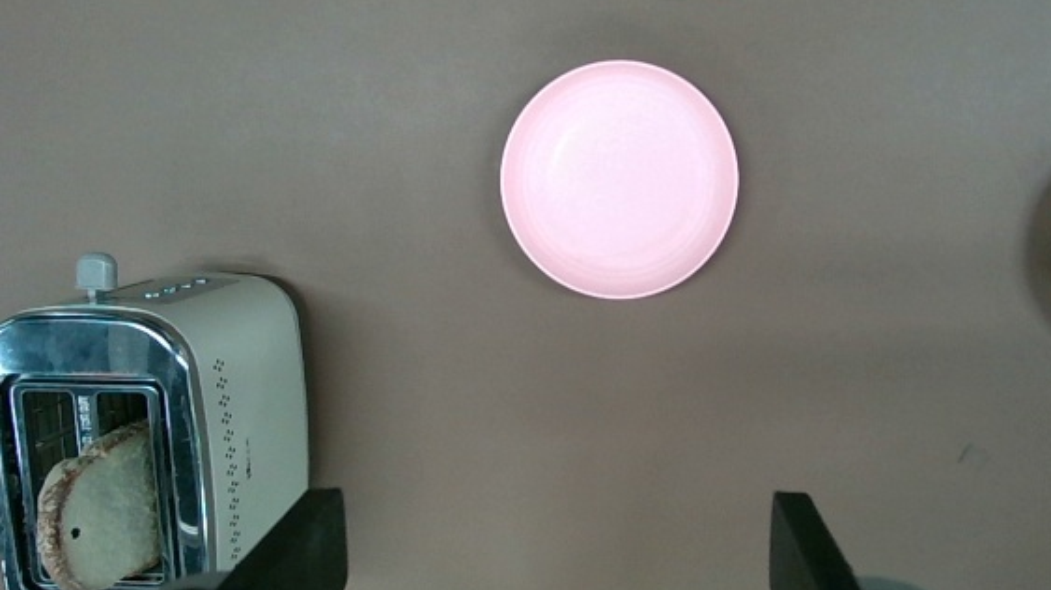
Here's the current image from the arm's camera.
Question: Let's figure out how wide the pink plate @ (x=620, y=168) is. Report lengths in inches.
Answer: about 7.9 inches

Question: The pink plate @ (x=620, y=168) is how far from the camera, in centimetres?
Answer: about 62.6 centimetres

